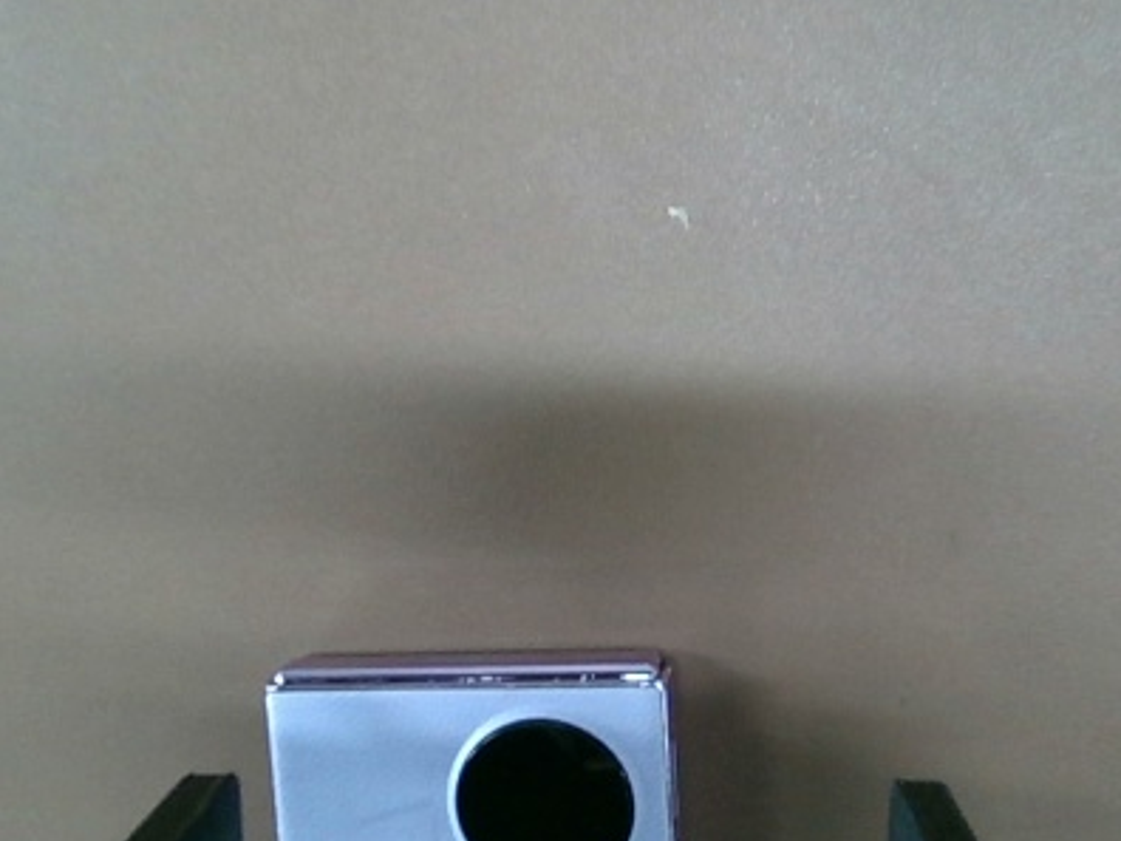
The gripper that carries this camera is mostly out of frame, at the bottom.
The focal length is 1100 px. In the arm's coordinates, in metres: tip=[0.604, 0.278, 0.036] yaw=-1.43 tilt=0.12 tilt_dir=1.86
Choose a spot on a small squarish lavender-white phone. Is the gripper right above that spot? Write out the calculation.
Small squarish lavender-white phone: at (474, 802)
Where the gripper would land: (596, 729)
Gap right in the image ~ -0.022 m
Gap up in the image ~ -0.014 m
Image right, in the arm's axes = (cos(yaw), sin(yaw)) = (cos(-1.43), sin(-1.43)) = (0.140, -0.990)
Image up, in the arm's axes = (-sin(yaw), cos(yaw)) = (0.990, 0.140)
Move = gap right * image right + gap up * image up = -0.022 * (0.140, -0.990) + (-0.014) * (0.990, 0.140) = (-0.017, 0.020) m
Goal = tip + move = (0.604, 0.278) + (-0.017, 0.020) = (0.587, 0.298) m
Length of the move = sqrt((-0.017)**2 + 0.020**2) = 0.026 m
Lined up (within 0.02 m)? 0.026 >= 0.02, so no
